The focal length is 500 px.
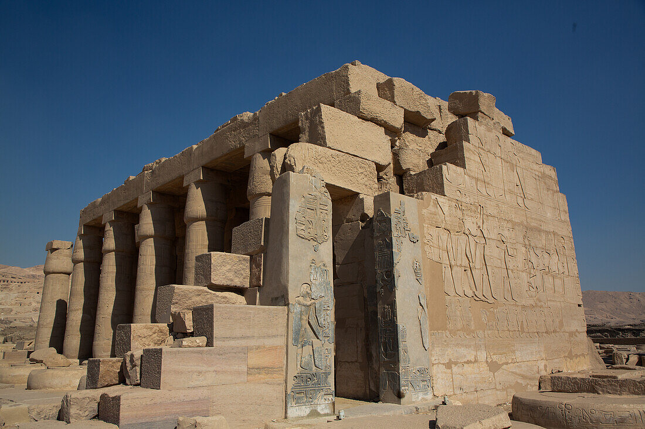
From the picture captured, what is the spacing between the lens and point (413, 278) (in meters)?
6.14

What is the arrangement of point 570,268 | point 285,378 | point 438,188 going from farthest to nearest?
1. point 570,268
2. point 438,188
3. point 285,378

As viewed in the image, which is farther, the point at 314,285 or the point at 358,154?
the point at 358,154

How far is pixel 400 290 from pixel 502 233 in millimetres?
2985

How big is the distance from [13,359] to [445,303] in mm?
12015

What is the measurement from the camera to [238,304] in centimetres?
548

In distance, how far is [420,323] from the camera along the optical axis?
6043mm

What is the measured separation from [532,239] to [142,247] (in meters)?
8.06

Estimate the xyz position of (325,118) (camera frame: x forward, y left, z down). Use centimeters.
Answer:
(671, -4, -130)

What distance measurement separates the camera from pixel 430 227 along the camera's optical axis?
22.3ft

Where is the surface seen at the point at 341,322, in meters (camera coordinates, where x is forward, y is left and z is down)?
(6.65, -0.26, 1.45)

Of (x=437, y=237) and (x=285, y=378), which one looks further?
(x=437, y=237)

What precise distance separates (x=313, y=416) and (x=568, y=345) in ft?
20.0

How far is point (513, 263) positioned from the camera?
26.7 feet

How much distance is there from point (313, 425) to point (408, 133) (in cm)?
527

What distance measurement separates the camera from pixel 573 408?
17.2 ft

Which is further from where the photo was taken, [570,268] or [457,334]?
[570,268]

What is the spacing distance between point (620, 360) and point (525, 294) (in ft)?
15.3

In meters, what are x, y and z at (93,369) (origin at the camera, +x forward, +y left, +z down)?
(4.88, 2.25, 1.53)

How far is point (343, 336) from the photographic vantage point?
6.59 metres

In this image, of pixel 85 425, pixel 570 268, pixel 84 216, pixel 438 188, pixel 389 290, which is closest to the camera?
pixel 85 425

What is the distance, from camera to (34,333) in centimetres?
2253

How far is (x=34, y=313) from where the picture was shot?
30234 millimetres
